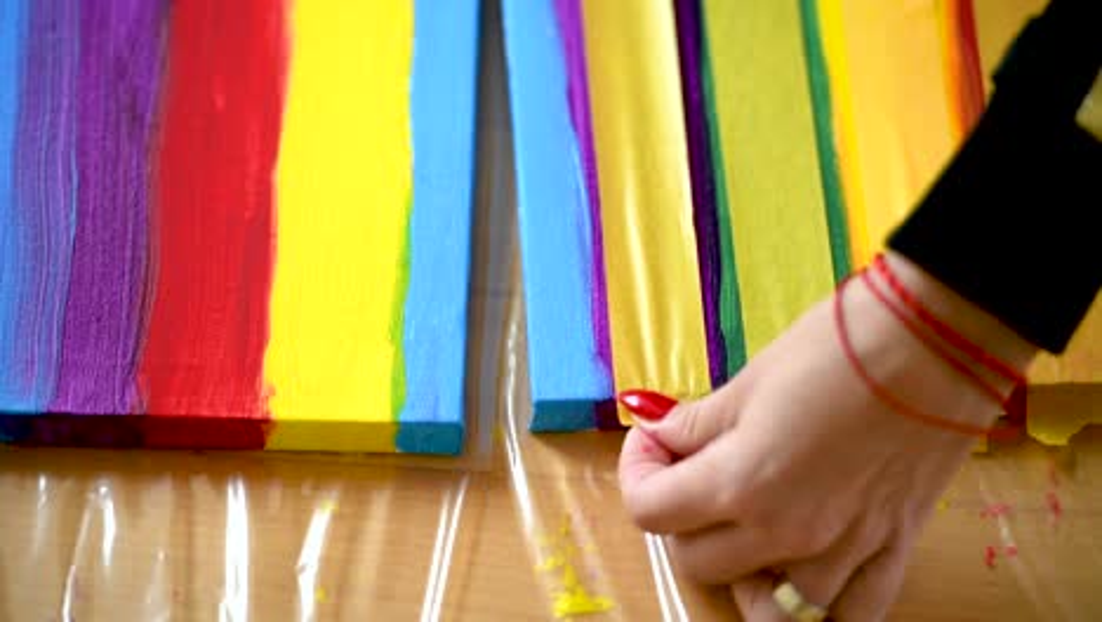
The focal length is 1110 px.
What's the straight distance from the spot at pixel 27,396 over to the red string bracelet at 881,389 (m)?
Around 0.373 meters
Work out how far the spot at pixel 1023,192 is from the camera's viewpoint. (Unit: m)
Around 0.330 meters
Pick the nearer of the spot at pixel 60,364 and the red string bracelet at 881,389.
The red string bracelet at 881,389
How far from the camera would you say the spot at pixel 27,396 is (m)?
Around 0.500 meters
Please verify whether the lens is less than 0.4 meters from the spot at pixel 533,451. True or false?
False
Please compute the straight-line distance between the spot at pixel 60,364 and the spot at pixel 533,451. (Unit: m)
Around 0.220 meters
